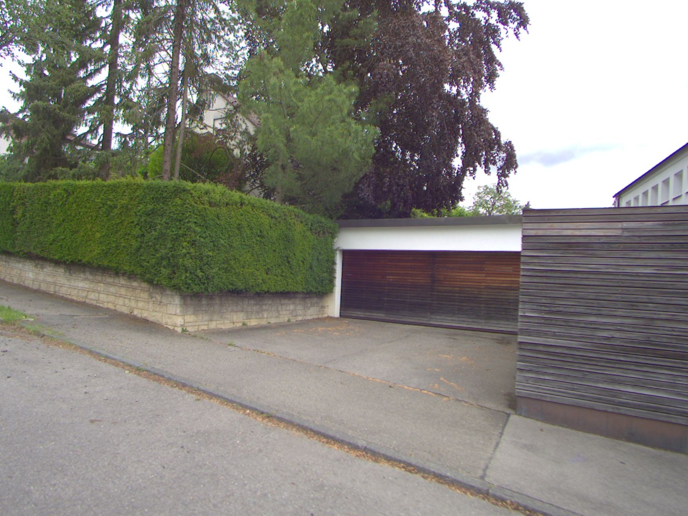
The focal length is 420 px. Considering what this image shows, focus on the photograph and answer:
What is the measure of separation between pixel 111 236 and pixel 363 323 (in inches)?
251

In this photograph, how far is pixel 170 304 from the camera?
24.8 ft

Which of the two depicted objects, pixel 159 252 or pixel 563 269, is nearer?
pixel 563 269

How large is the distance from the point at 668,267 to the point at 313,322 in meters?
7.71

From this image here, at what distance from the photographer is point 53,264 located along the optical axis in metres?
9.56

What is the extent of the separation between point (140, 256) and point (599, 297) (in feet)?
23.3

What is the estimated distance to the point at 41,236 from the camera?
9157mm

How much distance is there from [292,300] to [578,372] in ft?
23.3

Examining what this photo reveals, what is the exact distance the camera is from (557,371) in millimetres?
4695

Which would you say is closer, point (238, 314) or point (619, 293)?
point (619, 293)

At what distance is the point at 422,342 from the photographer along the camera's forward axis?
28.8 feet

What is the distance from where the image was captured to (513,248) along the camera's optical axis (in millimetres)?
10111

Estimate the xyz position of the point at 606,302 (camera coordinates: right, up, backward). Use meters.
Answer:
(2.76, -0.45, -4.56)

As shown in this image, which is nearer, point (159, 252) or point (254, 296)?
point (159, 252)

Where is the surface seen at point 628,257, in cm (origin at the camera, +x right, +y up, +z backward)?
(292, 0, -447)

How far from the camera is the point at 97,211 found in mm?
8176

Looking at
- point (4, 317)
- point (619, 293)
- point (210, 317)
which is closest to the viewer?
point (619, 293)

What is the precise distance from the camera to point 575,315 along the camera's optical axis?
15.3ft

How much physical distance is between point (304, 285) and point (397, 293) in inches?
108

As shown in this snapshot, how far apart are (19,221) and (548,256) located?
1088 cm

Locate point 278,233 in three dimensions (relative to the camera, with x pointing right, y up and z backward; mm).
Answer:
(-1436, 512, -9260)

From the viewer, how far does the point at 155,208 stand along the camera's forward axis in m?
7.40

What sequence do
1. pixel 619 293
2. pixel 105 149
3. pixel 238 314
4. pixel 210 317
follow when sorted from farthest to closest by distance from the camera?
pixel 105 149
pixel 238 314
pixel 210 317
pixel 619 293
